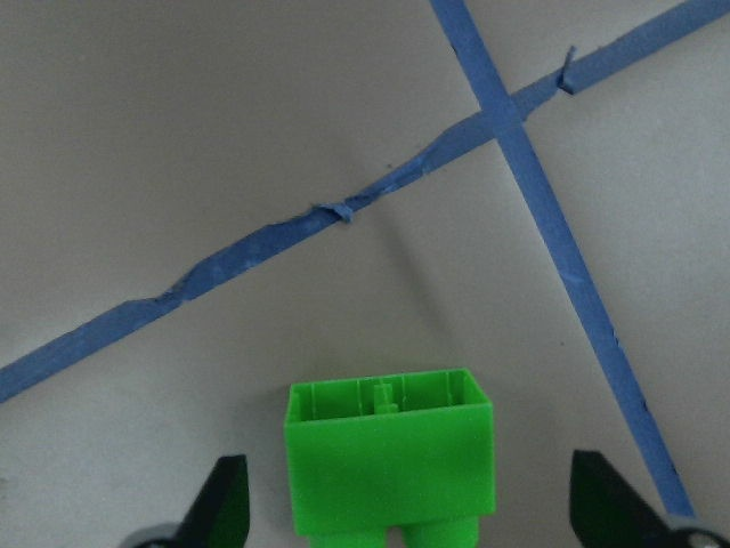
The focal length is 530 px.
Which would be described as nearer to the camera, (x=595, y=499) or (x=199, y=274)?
(x=595, y=499)

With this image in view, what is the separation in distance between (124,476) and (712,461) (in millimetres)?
220

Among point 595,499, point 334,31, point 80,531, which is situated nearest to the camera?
point 595,499

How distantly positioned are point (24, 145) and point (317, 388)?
0.12 m

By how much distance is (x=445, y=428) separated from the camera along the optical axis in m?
0.16

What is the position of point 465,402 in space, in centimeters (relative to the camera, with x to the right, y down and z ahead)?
(3.4, 4.4, 18.1)

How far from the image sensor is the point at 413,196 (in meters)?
0.18

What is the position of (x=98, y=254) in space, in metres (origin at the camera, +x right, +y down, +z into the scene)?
(-0.088, -0.007, 0.173)

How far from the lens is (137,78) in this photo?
0.543 ft

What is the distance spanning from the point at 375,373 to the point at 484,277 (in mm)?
51

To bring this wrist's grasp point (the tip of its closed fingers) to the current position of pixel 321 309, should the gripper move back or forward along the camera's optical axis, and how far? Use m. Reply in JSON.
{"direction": "forward", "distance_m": 0.022}

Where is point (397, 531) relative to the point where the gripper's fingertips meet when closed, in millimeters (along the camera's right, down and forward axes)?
(-1, 32, 24)

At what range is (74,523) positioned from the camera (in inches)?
7.42

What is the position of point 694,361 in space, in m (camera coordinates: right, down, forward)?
(0.121, 0.032, 0.196)

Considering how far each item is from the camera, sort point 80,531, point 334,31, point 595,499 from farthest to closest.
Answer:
point 80,531 → point 334,31 → point 595,499

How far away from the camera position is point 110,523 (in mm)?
189

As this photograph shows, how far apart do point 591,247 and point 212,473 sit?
0.465 feet

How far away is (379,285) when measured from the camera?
0.18 meters

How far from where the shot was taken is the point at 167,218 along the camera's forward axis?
0.17 metres

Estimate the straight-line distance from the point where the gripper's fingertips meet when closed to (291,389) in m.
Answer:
0.05

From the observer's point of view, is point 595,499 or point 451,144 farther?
point 451,144

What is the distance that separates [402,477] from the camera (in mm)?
158

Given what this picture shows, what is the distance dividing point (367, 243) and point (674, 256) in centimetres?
11.0

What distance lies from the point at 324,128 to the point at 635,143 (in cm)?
10.6

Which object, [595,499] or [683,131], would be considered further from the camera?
[683,131]

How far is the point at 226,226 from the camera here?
17.5 cm

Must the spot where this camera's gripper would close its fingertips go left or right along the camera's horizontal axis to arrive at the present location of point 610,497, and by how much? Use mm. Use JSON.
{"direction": "right", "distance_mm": 44}
